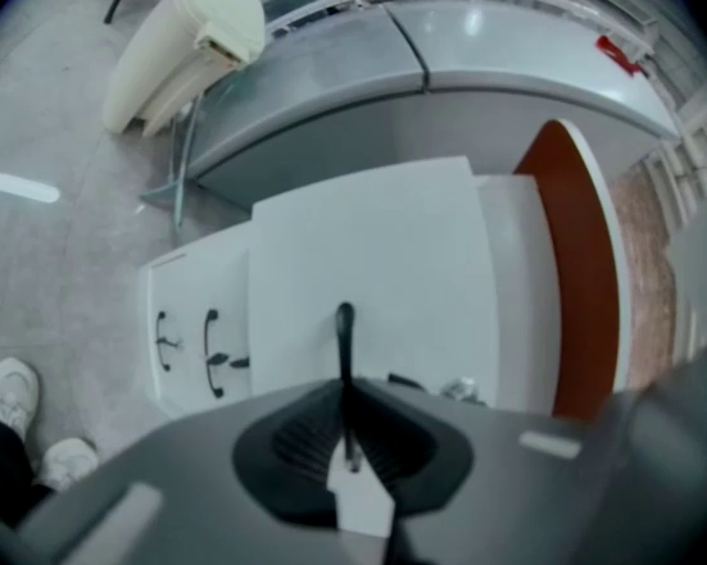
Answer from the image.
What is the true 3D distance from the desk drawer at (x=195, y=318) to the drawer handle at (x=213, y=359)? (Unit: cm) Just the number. 10.2
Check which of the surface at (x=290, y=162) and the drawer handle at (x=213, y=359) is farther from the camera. surface at (x=290, y=162)
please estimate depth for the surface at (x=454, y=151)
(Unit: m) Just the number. 0.427
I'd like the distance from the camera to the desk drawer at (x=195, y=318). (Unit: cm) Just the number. 22.9
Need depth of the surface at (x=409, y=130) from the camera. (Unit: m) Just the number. 0.365
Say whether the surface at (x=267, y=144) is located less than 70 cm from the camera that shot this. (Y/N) Y
